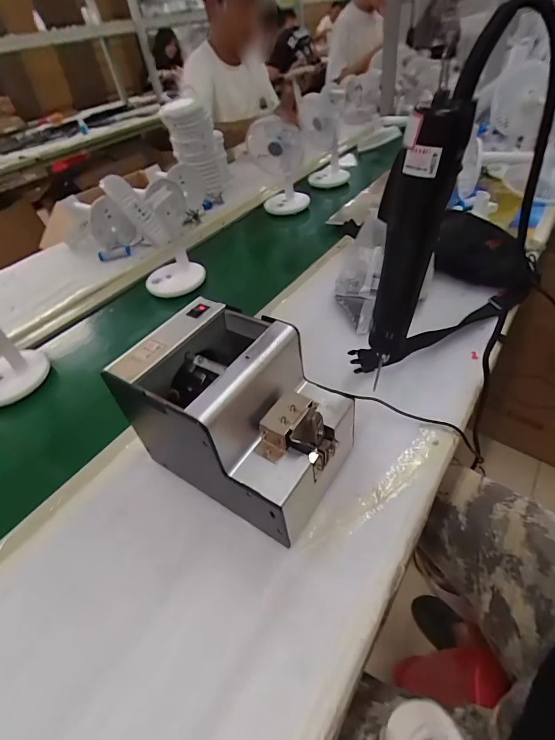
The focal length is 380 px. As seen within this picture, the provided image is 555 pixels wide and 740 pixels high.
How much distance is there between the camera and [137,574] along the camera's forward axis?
322 millimetres

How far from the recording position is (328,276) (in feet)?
2.034

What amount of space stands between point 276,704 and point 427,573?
44.7 centimetres

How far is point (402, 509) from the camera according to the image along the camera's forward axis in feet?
1.138

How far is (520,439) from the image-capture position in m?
1.157

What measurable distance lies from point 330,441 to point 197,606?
16.9 cm

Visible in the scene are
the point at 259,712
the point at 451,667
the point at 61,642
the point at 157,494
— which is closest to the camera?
the point at 259,712

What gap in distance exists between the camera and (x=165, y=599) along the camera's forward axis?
30.4cm

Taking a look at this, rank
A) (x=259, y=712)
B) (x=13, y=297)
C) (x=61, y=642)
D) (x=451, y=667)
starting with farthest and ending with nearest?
(x=13, y=297) → (x=451, y=667) → (x=61, y=642) → (x=259, y=712)

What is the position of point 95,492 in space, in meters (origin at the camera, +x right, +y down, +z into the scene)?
(-0.190, 0.127, 0.391)

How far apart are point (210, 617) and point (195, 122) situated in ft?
3.324

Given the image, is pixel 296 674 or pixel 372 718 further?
pixel 372 718

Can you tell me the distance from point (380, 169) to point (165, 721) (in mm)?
1399

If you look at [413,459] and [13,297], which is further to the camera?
[13,297]

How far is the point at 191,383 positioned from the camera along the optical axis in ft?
1.214

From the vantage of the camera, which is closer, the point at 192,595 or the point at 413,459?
the point at 192,595

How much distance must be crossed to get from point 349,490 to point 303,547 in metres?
0.069

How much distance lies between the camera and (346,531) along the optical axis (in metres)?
0.337

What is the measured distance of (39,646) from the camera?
28.9 cm

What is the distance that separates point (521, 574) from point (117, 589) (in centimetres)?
44.2

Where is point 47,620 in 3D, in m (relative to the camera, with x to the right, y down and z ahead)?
(-0.184, 0.200, 0.301)

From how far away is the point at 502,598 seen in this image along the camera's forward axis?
0.445 metres

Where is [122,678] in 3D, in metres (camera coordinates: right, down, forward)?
(-0.109, 0.217, 0.265)
